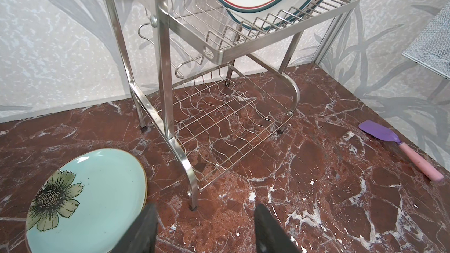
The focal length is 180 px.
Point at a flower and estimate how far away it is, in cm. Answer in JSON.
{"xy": [54, 201], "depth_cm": 34.3}
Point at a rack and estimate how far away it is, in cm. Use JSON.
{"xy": [224, 120], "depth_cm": 53.0}
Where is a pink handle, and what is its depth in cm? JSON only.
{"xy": [421, 163], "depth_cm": 48.2}
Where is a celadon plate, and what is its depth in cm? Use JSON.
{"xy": [86, 205], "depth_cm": 34.7}
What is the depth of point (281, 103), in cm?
61.1
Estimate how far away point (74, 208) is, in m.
0.342
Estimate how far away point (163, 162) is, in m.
0.427
